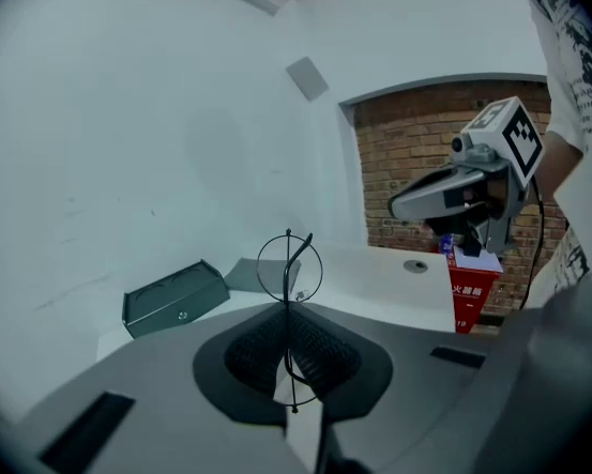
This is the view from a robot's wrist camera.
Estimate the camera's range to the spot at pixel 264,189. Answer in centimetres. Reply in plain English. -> Roughly 63.1 cm.
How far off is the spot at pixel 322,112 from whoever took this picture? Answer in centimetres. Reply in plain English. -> Somewhere near 76.7 cm.
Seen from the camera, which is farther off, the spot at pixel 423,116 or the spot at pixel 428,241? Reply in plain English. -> The spot at pixel 428,241 is further.
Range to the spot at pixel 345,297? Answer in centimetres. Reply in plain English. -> 35.8 cm.
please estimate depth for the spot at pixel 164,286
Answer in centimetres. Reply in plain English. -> That's 35.2 cm.
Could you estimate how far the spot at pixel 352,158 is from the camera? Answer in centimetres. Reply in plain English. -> 89.8 cm or so.
